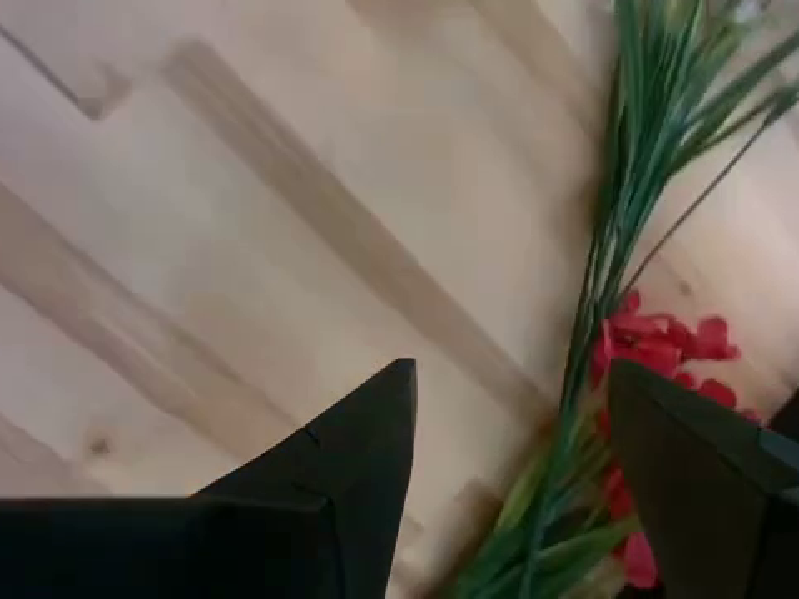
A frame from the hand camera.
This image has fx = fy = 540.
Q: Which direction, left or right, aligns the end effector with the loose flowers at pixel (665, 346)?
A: Right, as far as I can tell.
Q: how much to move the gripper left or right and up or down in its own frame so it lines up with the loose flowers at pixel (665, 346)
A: Shift 6.7 cm right and 4.2 cm down.
